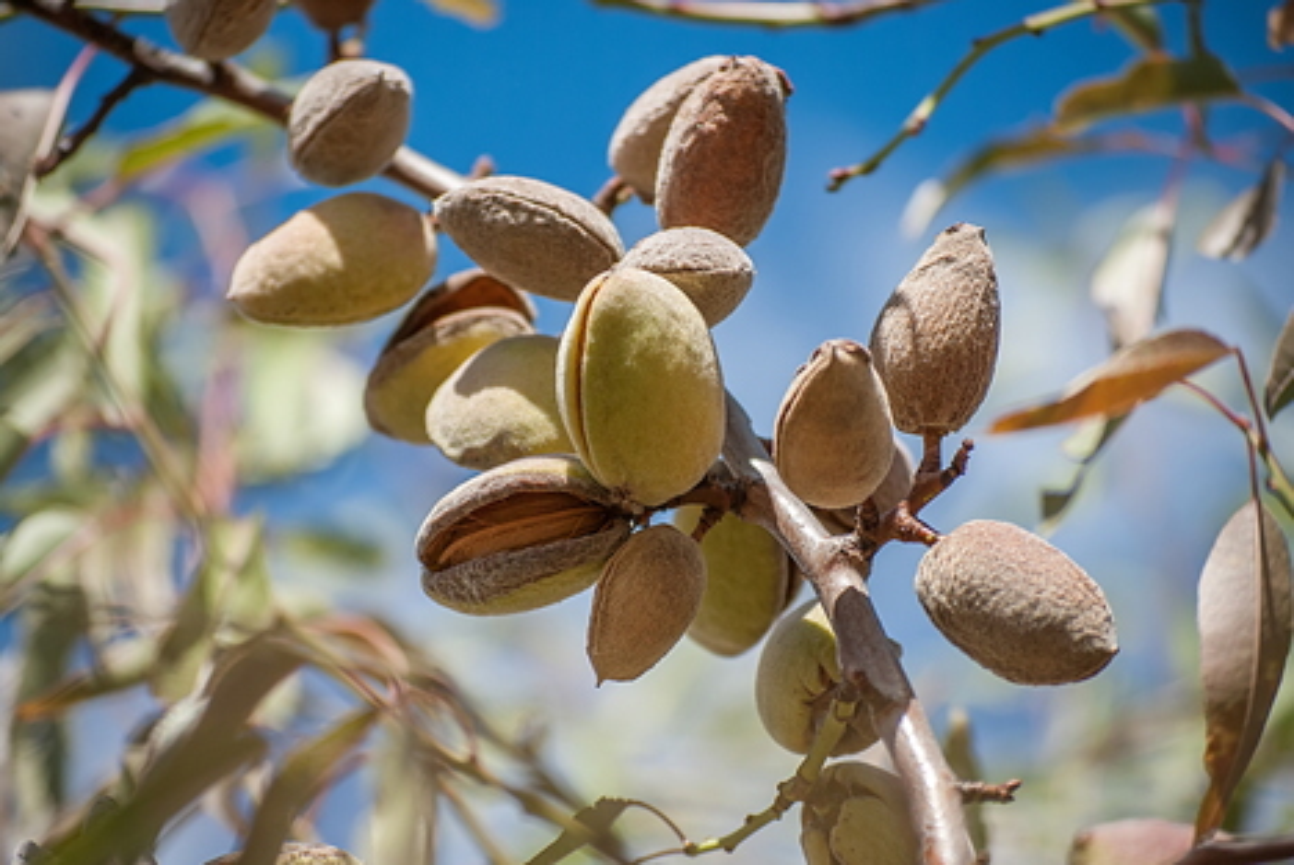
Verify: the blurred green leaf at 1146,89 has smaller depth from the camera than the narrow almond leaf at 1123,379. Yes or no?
no
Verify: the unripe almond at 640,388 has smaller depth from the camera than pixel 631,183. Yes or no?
yes
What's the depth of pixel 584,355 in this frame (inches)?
10.5in
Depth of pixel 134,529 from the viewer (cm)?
49.4cm
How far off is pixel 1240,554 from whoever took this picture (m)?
0.304m
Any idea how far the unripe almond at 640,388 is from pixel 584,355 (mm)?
10mm
